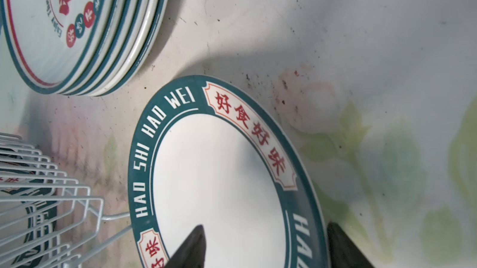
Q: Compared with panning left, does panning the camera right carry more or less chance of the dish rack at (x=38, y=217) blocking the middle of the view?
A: less
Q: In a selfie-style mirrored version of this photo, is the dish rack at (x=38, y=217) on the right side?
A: yes
